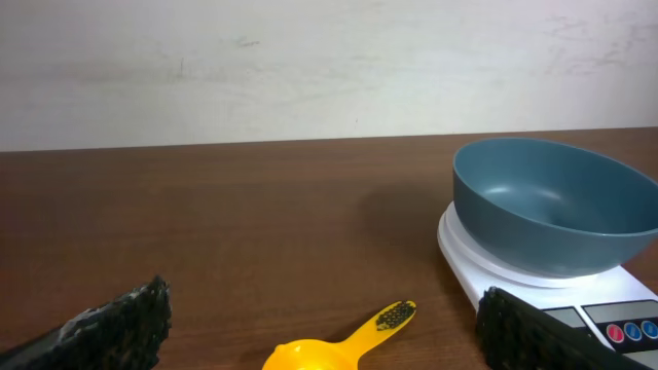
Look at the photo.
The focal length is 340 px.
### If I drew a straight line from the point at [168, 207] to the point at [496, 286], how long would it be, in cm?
Just about 38.9 cm.

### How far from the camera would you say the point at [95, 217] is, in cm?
Estimated at 41.5 cm.

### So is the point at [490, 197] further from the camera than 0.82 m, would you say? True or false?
False.

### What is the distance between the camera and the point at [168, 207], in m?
0.434 m or so.

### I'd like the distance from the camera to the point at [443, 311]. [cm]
29.4 cm, roughly.

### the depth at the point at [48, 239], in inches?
The point at [48, 239] sits about 14.8 in away.

